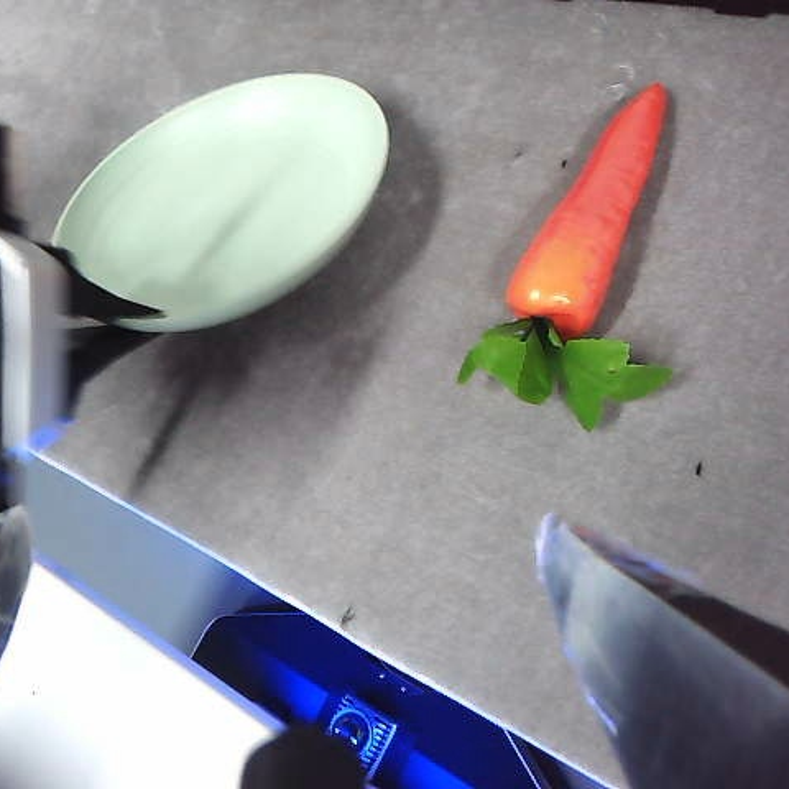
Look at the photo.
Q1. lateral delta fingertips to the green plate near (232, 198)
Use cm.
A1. Should be 3.4 centimetres to the left.

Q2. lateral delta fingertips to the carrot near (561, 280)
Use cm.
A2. Should be 11.7 centimetres to the right.

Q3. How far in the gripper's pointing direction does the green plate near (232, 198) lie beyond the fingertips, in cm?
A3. Roughly 33.7 centimetres ahead of the tips.

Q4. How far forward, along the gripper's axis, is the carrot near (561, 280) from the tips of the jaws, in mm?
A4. Roughly 201 millimetres ahead of the tips.

